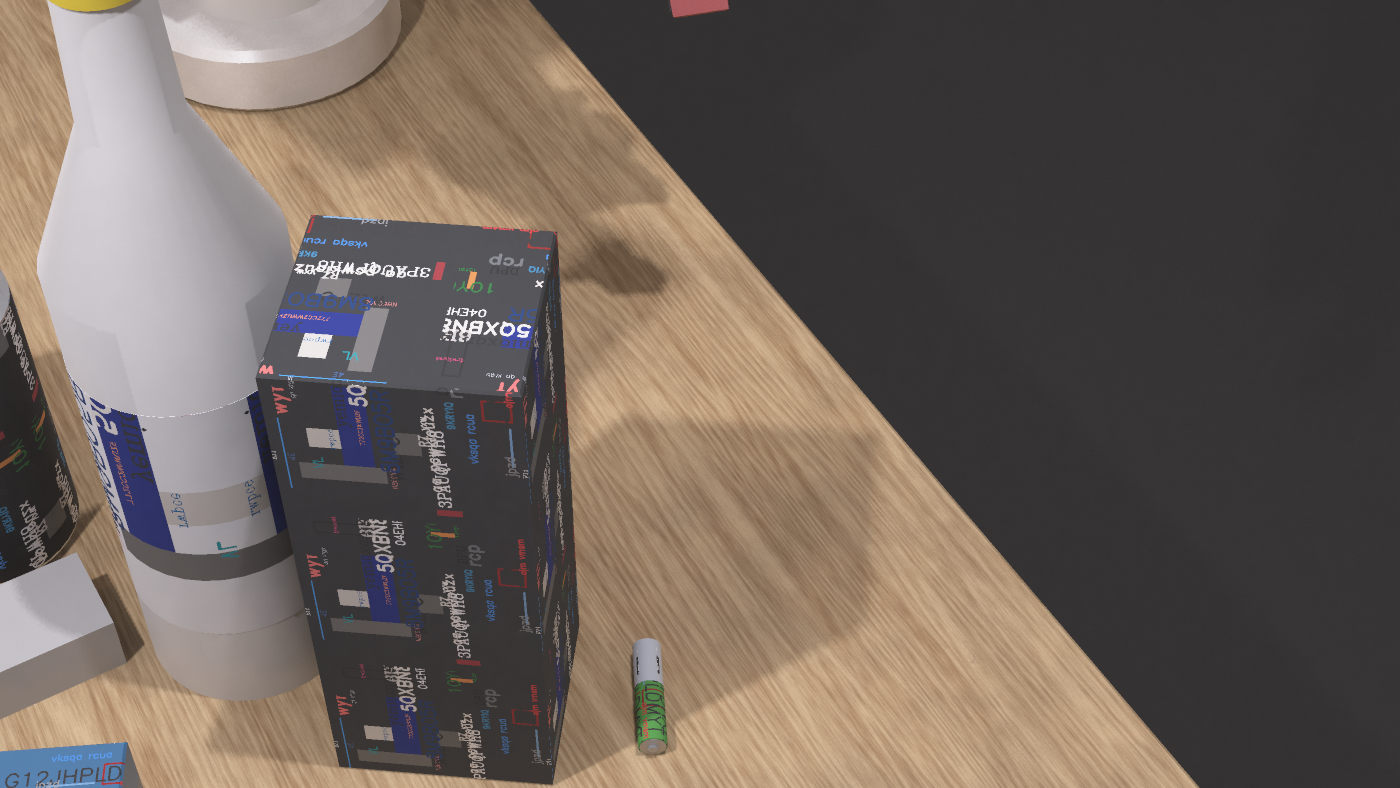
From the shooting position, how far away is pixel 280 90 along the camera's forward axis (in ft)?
3.119

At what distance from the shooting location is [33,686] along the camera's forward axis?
719 mm

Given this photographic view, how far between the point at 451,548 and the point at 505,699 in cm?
7.8

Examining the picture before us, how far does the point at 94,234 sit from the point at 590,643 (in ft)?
0.830

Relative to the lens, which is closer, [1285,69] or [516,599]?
[516,599]

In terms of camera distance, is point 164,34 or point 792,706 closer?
point 164,34

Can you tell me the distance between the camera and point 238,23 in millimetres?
951

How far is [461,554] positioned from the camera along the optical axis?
0.614m

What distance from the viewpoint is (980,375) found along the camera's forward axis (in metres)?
1.912

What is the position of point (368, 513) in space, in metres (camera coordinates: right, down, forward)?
(-0.099, 0.036, 0.604)

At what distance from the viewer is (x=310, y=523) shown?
61.0cm

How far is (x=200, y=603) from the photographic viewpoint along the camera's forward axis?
68.6 centimetres

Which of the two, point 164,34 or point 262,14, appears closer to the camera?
point 164,34

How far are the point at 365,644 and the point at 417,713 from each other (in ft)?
0.129

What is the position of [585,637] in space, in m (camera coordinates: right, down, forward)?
(-0.043, 0.090, 0.748)

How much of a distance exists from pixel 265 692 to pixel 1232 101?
1.709 meters

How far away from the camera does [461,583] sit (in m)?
0.625
